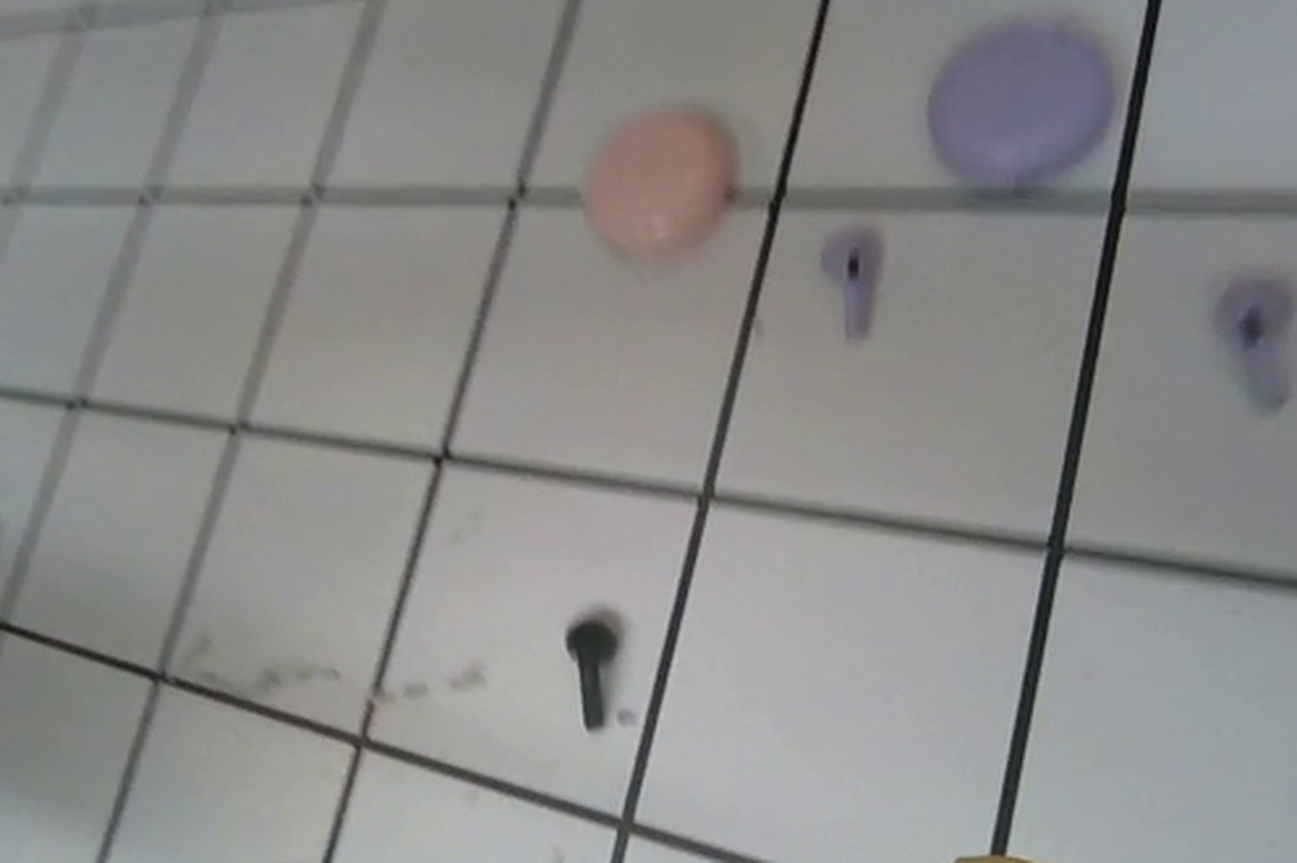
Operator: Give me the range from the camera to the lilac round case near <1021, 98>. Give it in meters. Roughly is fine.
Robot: 0.29 meters
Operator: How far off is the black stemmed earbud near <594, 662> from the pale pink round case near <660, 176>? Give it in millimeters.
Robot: 156 millimeters
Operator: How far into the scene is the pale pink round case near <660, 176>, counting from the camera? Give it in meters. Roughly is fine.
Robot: 0.33 meters
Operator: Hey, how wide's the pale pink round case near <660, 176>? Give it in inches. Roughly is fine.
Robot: 2 inches
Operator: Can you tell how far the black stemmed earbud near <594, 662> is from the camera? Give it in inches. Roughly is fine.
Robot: 12 inches
